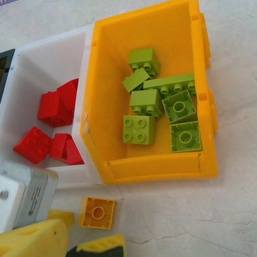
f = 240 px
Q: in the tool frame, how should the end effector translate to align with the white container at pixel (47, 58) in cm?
left 15.1 cm and up 3.8 cm
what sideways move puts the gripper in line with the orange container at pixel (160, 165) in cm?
left 0.5 cm
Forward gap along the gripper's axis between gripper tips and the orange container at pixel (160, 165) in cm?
12.2 cm
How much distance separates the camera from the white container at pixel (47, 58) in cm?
29.7 cm
